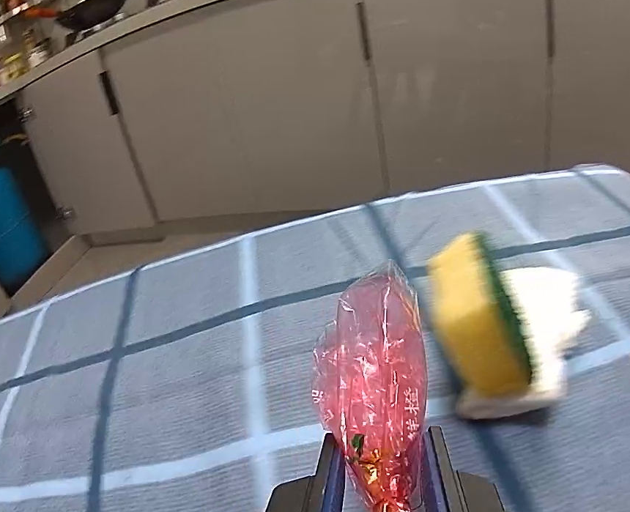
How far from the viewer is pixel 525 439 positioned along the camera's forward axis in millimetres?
178

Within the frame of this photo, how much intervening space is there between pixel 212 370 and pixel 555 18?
1023 mm

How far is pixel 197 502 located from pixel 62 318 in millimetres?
248

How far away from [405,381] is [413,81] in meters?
1.045

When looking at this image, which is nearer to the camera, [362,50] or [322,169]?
[362,50]

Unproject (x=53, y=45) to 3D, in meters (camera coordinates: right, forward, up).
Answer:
(-1.267, 1.731, 1.049)

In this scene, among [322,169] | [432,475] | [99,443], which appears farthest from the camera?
[322,169]

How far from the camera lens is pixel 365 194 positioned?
1.255 meters

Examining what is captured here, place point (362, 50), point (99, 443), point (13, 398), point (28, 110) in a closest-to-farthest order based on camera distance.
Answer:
point (99, 443) < point (13, 398) < point (362, 50) < point (28, 110)

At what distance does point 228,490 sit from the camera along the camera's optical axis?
18.9cm

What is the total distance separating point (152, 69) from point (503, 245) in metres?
1.230

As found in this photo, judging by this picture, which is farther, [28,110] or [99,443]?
[28,110]

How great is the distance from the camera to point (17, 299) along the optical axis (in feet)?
4.734

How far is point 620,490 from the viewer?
14.2 cm

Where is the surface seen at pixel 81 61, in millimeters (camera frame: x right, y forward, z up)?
(-767, 1238, 653)

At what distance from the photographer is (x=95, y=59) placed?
122.3 centimetres

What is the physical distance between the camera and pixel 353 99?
43.53 inches

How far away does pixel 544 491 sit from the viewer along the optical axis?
154 mm

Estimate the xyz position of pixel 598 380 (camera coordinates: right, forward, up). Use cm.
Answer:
(14.5, 19.3, -6.0)

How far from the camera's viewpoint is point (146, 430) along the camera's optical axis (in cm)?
23.2

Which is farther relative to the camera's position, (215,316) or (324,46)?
(324,46)

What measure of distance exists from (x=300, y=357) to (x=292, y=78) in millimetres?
1017

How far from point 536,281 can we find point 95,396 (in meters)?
0.286
